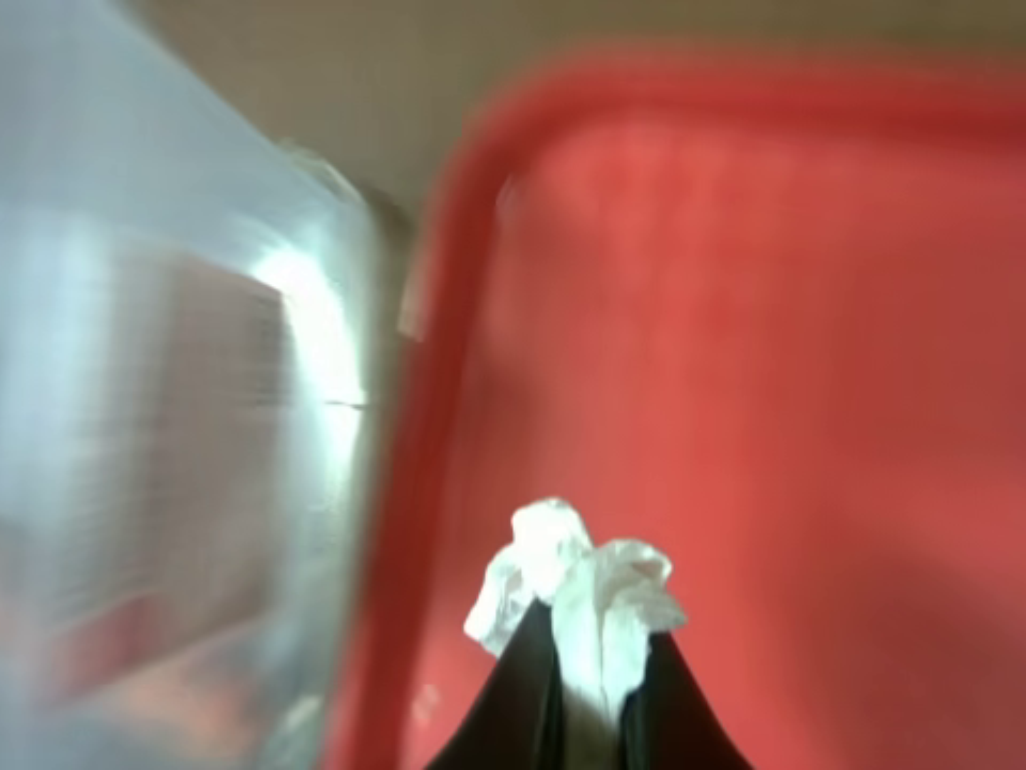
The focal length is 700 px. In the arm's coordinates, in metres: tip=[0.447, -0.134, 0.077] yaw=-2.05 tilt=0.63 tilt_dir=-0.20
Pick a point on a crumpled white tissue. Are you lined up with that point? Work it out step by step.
Crumpled white tissue: pixel (580, 565)
Spot straight below the gripper: (657, 567)
Offset right in the picture ≈ 0.000 m
Offset up in the picture ≈ 0.009 m
Picture right, in the arm's axes = (cos(yaw), sin(yaw)) = (cos(-2.05), sin(-2.05)) = (-0.461, -0.887)
Picture up, in the arm's axes = (-sin(yaw), cos(yaw)) = (0.887, -0.461)
Move = offset right × picture right + offset up × picture up = 0.000 × (-0.461, -0.887) + 0.009 × (0.887, -0.461) = (0.008, -0.004) m
Target = tip + move = (0.447, -0.134) + (0.008, -0.004) = (0.455, -0.138) m
Distance to move = √(0.008² + (-0.004)²) = 0.009 m
Lined up (within 0.02 m)? 0.009 < 0.02, so yes
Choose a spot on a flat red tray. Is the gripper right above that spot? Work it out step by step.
Flat red tray: pixel (877, 321)
Spot straight below the gripper: (657, 567)
Offset right in the picture ≈ 0.055 m
Offset up in the picture ≈ 0.060 m
Picture right, in the arm's axes = (cos(yaw), sin(yaw)) = (cos(-2.05), sin(-2.05)) = (-0.461, -0.887)
Picture up, in the arm's axes = (-sin(yaw), cos(yaw)) = (0.887, -0.461)
Move = offset right × picture right + offset up × picture up = 0.055 × (-0.461, -0.887) + 0.060 × (0.887, -0.461) = (0.028, -0.076) m
Target = tip + move = (0.447, -0.134) + (0.028, -0.076) = (0.475, -0.210) m
Distance to move = √(0.028² + (-0.076)²) = 0.081 m
Lined up (within 0.02 m)? 0.081 ≥ 0.02, so no
